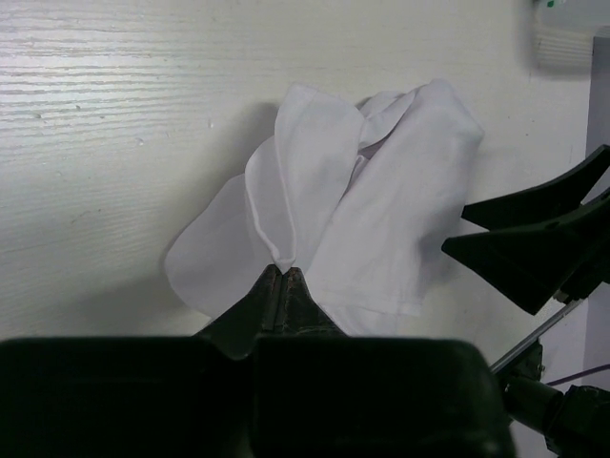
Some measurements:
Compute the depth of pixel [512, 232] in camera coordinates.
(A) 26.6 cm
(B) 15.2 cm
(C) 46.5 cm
(A) 26.6 cm
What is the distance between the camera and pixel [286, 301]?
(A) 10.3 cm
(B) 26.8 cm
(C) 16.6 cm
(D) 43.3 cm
(A) 10.3 cm
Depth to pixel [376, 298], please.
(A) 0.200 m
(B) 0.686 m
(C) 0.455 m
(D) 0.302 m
(D) 0.302 m
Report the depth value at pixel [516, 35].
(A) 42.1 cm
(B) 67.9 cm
(A) 42.1 cm
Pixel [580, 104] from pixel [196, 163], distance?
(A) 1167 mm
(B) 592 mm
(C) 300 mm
(B) 592 mm
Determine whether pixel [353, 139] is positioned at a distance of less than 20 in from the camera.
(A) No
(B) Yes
(B) Yes
